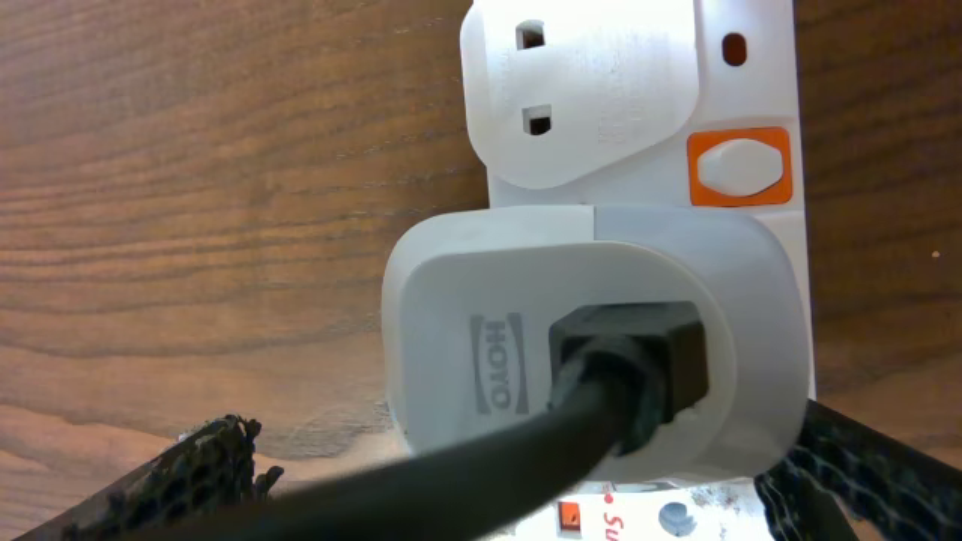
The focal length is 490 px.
The sideways and vertical offset from the gripper's axis to the white adapter located at column 496, row 269 is 0.003 meters right and 0.038 meters up.
The depth of the white adapter located at column 496, row 269 is 0.078 meters.
